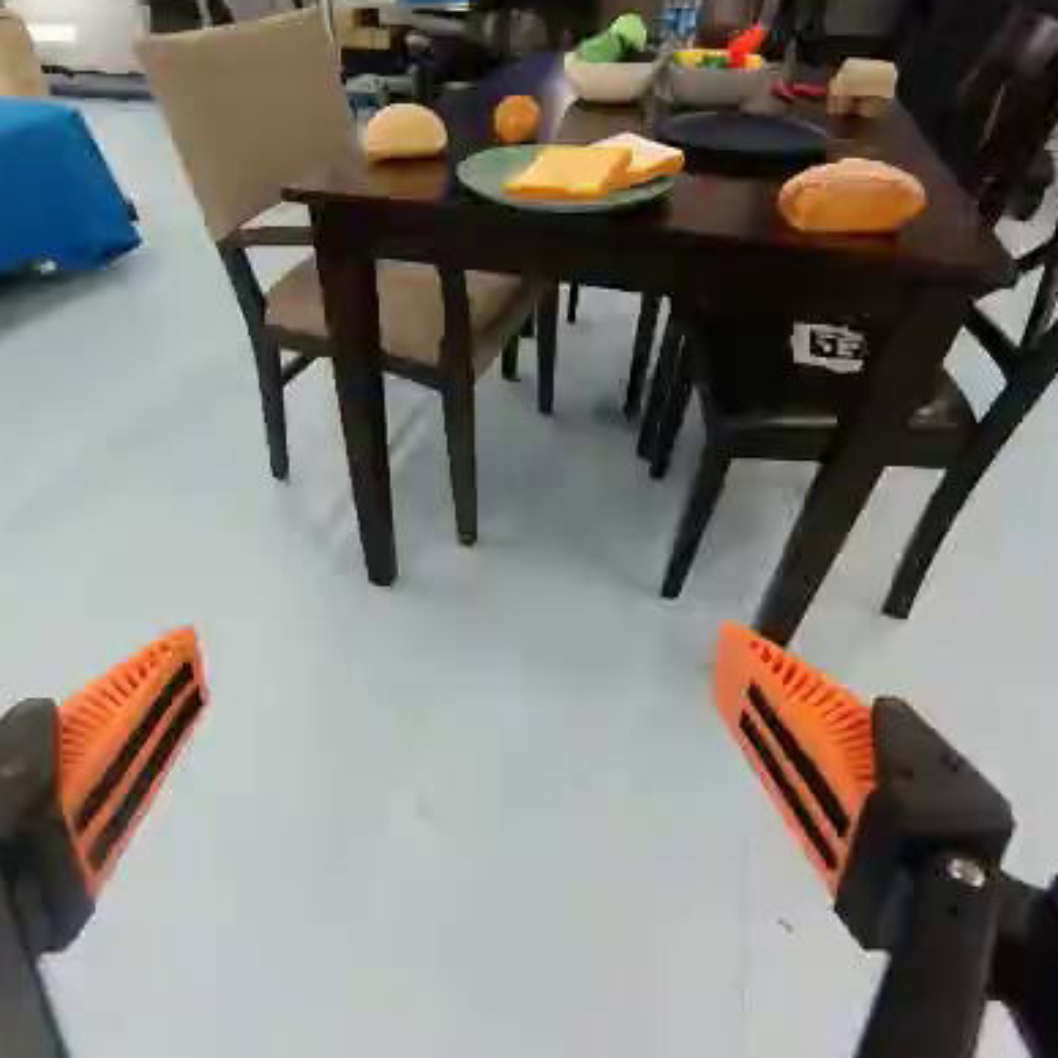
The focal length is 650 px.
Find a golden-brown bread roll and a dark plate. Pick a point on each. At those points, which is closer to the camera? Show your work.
Golden-brown bread roll: at (852, 197), depth ≈ 61.8 cm
Dark plate: at (743, 140), depth ≈ 89.9 cm
Compare the depths: 61.8 < 89.9
Closer to the camera: golden-brown bread roll
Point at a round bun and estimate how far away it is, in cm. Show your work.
Pixel: (404, 132)
Edge pixels: (361, 133), (445, 133)
Apparent span = 445 - 361 = 84 px
True span ≈ 10.6 cm
Depth = focal length × true span / apparent span = 650 × 10.6 / 84 = 82.0 cm
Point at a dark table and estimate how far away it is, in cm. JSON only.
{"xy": [653, 244], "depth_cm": 66.6}
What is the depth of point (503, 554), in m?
1.268
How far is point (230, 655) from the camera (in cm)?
110.7
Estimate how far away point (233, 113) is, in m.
1.035
